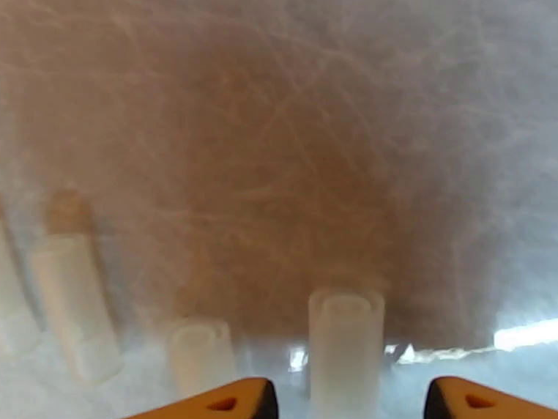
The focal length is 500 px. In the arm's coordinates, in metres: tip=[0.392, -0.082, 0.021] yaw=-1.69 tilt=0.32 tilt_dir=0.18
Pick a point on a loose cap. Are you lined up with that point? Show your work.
Loose cap: at (343, 339)
Where the gripper would land: (318, 344)
Offset right in the image ≈ 0.006 m
Offset up in the image ≈ 0.002 m
Image right, in the arm's axes = (cos(yaw), sin(yaw)) = (cos(-1.69), sin(-1.69)) = (-0.119, -0.993)
Image up, in the arm's axes = (-sin(yaw), cos(yaw)) = (0.993, -0.119)
Move = offset right · image right + offset up · image up = 0.006 · (-0.119, -0.993) + 0.002 · (0.993, -0.119) = (0.001, -0.006) m
New position = tip + move = (0.392, -0.082) + (0.001, -0.006) = (0.393, -0.088) m
Distance to move = √(0.001² + (-0.006)²) = 0.006 m
Lined up (within 0.02 m)? 0.006 < 0.02, so yes
